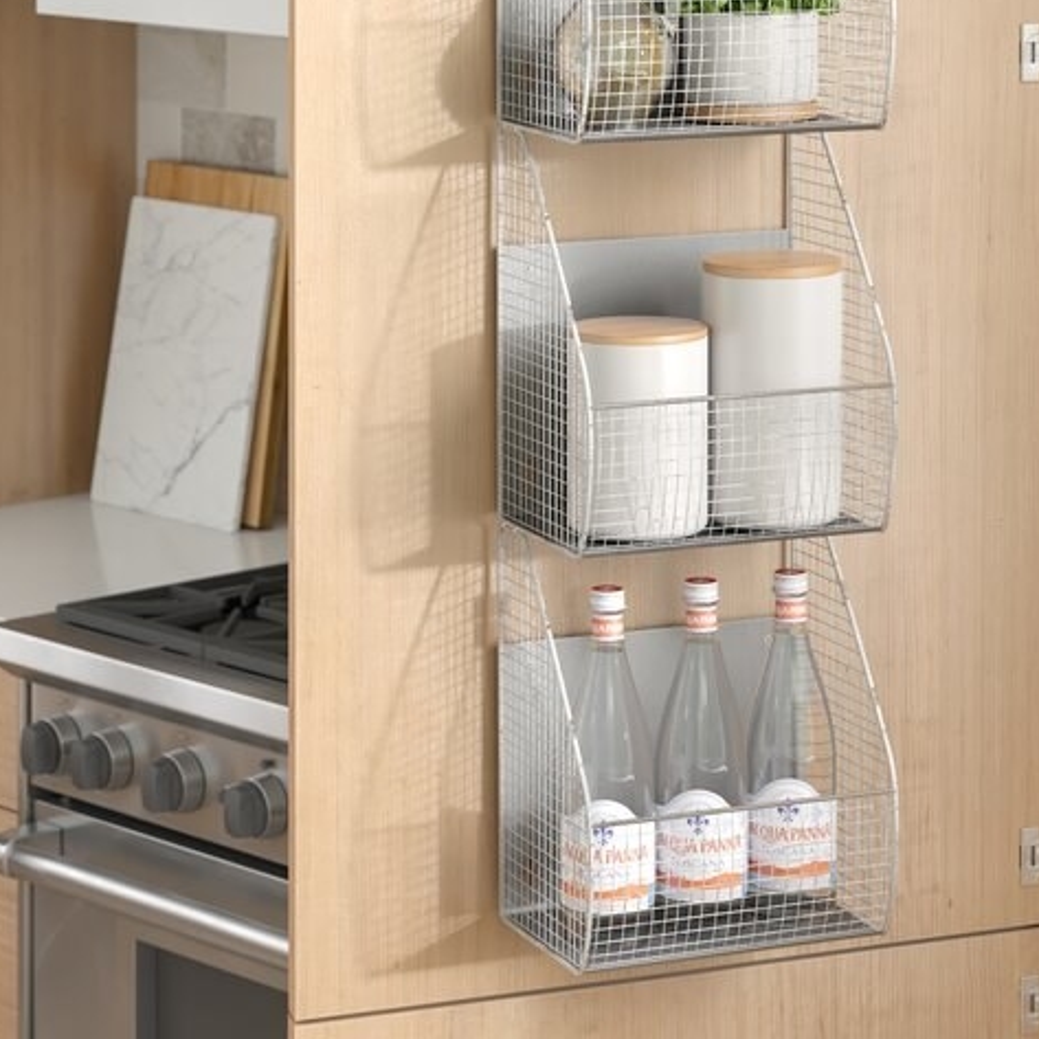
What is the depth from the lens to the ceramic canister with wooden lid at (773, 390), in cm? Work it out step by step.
Edges: (774, 249), (774, 532)
Actual size across the view ≈ 22.5 cm
Size in the image = 532 - 249 = 283 px
Focal length ≈ 5510 px
Depth = focal length * actual size / size in the image = 5510 * 22.5 / 283 = 438.1 cm
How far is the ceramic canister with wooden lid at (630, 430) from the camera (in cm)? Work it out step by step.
Edges: (639, 316), (639, 544)
Actual size across the view ≈ 17.7 cm
Size in the image = 544 - 316 = 228 px
Depth = focal length * actual size / size in the image = 5510 * 17.7 / 228 = 427.8 cm
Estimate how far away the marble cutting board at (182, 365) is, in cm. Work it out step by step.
Edges: (207, 205), (163, 518)
Actual size across the view ≈ 36.1 cm
Size in the image = sqrt((207 - 163)^2 + (518 - 205)^2) = 316 px
Depth = focal length * actual size / size in the image = 5510 * 36.1 / 316 = 629.5 cm
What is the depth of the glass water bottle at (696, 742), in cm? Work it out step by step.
Edges: (696, 577), (704, 908)
Actual size across the view ≈ 27.1 cm
Size in the image = sqrt((704 - 696)^2 + (908 - 577)^2) = 331 px
Depth = focal length * actual size / size in the image = 5510 * 27.1 / 331 = 451.1 cm
